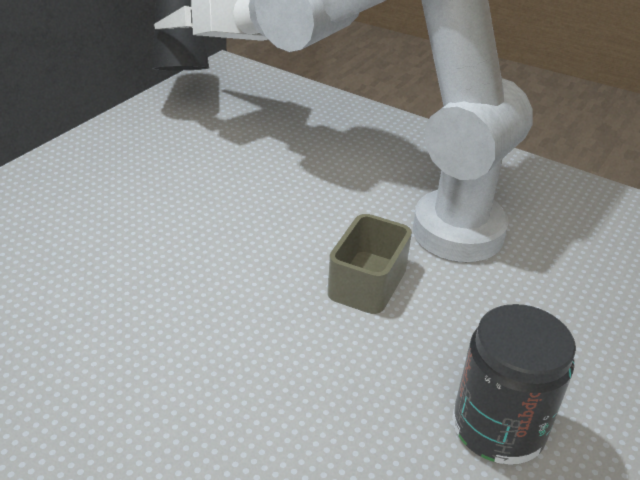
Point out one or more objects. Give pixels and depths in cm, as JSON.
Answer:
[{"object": "jar", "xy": [513, 383], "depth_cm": 58.4}]

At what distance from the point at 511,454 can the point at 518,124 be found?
349 mm

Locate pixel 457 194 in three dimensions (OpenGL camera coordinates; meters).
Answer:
(0.155, 0.051, -0.832)

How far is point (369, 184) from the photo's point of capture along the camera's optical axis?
981 millimetres

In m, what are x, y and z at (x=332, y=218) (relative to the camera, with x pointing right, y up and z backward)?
(0.016, 0.027, -0.919)

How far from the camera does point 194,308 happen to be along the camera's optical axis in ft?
2.573

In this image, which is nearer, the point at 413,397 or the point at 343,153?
the point at 413,397

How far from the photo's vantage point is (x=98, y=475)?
2.043ft

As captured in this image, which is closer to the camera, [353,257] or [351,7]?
[351,7]

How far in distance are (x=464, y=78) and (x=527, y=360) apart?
314 millimetres

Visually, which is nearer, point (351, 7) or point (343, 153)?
point (351, 7)

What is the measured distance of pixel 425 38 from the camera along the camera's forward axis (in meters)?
3.253

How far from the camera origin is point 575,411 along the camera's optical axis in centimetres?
69.7

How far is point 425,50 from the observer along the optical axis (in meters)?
3.159

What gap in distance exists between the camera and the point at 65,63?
1.006m

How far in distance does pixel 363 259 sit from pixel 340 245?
0.072 meters

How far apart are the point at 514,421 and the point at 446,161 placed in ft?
1.006

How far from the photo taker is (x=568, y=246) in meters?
0.894
